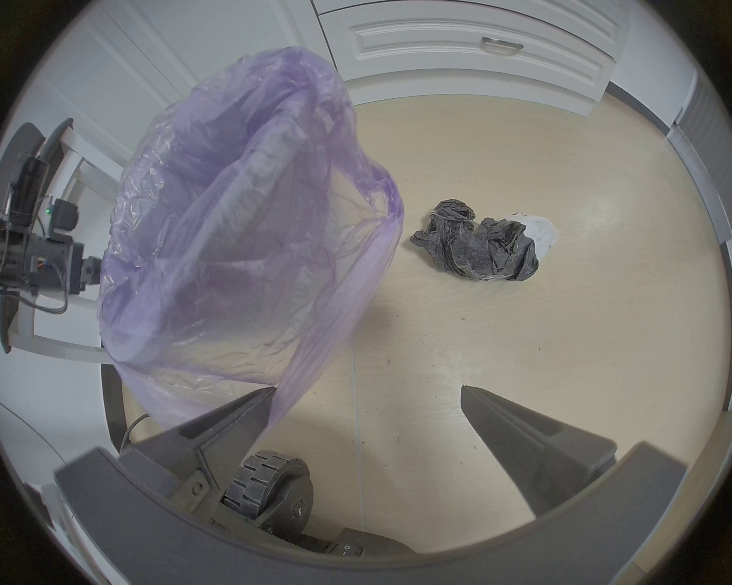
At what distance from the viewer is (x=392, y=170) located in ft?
1.080

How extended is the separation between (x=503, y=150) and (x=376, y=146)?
26.1 cm

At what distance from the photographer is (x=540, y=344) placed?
21.6 cm

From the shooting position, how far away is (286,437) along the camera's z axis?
256 millimetres

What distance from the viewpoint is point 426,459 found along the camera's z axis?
21.3 cm

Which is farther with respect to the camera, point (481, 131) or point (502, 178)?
point (481, 131)

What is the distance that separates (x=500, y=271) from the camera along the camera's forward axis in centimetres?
20.3

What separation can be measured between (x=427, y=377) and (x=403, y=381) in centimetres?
3.1

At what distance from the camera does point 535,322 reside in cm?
22.4

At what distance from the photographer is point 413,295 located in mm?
270

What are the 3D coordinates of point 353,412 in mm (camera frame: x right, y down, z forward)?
(-18, 164, 248)

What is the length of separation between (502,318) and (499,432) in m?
0.225

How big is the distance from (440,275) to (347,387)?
0.204m

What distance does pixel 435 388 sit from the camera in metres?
0.235

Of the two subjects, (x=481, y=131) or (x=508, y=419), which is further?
(x=481, y=131)

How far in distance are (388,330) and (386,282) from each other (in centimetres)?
6.8

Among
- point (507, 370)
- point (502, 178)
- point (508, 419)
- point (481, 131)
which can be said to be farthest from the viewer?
point (481, 131)

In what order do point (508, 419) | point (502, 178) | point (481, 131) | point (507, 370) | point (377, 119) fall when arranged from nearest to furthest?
1. point (508, 419)
2. point (507, 370)
3. point (502, 178)
4. point (481, 131)
5. point (377, 119)

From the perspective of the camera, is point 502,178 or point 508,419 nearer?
point 508,419

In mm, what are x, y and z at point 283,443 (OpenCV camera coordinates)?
(-132, 240, 254)

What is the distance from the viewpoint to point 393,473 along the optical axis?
216 mm

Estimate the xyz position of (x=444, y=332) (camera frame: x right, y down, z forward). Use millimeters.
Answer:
(104, 52, 250)

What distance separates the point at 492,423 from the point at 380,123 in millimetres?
547
